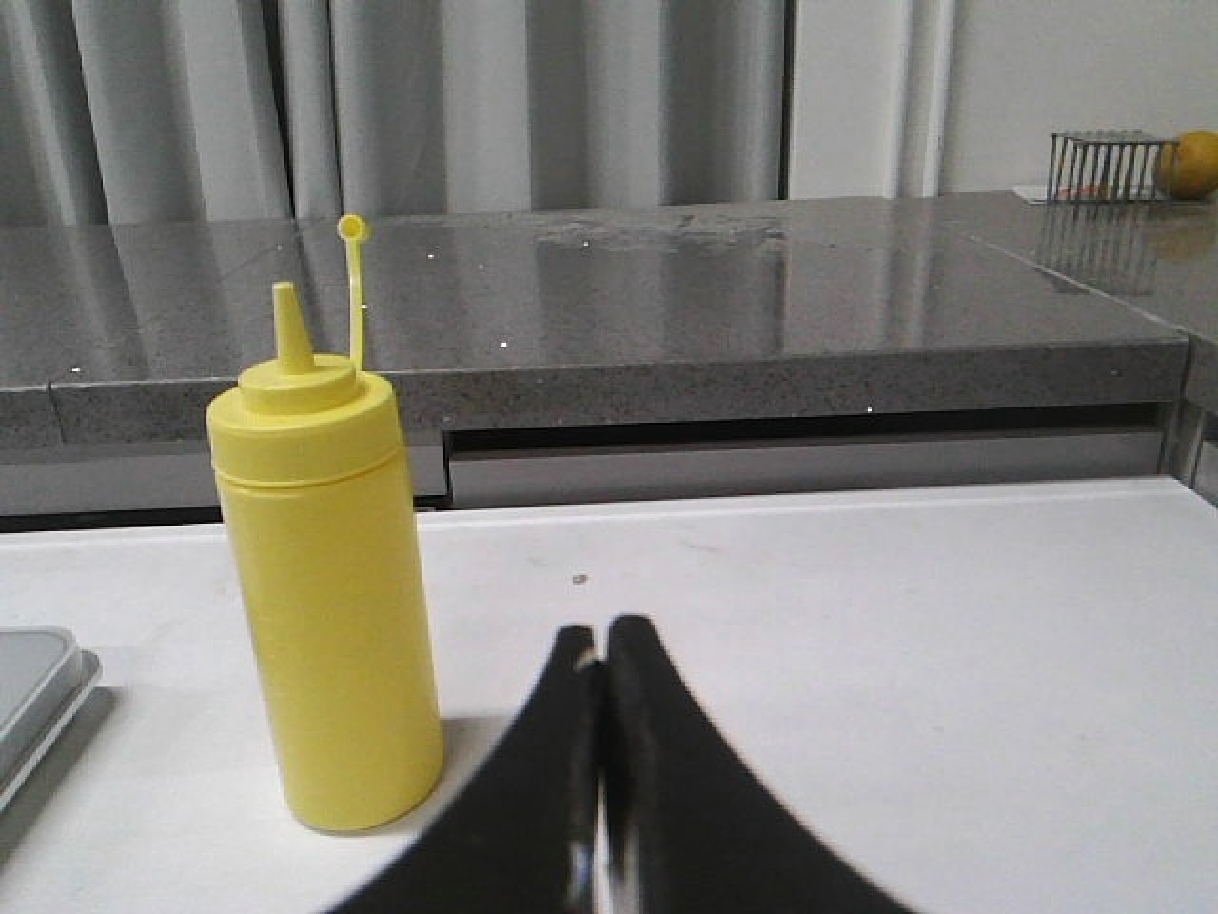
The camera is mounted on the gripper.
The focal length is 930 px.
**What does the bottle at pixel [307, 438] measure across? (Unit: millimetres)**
Roughly 59 mm.

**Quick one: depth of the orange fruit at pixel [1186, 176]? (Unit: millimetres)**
About 1010 mm.

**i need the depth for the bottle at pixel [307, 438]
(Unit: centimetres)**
The camera is 29.8 cm from the bottle at pixel [307, 438].

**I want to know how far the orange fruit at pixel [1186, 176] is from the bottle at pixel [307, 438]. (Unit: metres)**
They're about 1.047 m apart.

